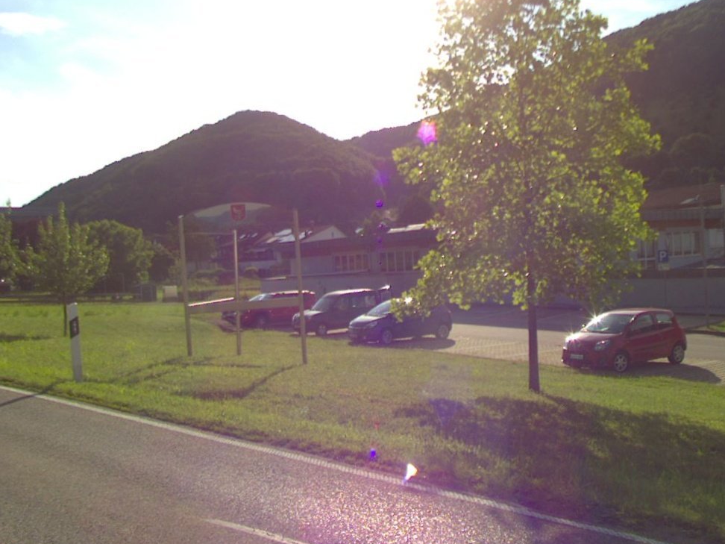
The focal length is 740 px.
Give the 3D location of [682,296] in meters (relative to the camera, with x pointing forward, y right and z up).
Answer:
(34.60, 14.99, -1.10)

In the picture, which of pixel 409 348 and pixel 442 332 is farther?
pixel 442 332

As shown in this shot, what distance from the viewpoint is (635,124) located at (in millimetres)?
10882

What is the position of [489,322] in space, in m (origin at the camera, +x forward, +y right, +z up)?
(36.00, 6.18, -2.39)

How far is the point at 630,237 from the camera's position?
10671mm

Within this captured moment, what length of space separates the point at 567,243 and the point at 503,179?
1376 millimetres

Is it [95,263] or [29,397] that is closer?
[29,397]

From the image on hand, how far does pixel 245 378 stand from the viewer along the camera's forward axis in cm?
1249

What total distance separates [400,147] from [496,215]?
1.93 metres

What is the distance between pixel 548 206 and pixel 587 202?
195 cm

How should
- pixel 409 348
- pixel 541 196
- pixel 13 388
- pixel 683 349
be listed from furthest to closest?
pixel 409 348 > pixel 683 349 > pixel 541 196 > pixel 13 388

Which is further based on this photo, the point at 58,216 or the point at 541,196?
the point at 58,216

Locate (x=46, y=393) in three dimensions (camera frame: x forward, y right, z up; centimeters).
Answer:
(971, -409, -153)

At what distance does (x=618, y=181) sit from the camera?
1215cm

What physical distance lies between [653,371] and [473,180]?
32.9 ft

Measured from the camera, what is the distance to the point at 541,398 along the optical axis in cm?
1078

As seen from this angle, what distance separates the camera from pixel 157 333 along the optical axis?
32271 millimetres

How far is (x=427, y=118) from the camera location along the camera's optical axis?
42.8 ft

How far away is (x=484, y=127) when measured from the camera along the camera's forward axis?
12.8 m

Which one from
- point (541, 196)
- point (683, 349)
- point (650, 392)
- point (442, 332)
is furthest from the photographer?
point (442, 332)

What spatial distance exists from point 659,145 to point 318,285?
4461 cm

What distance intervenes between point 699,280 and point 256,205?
81.2ft

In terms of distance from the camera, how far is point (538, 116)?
13.4 metres
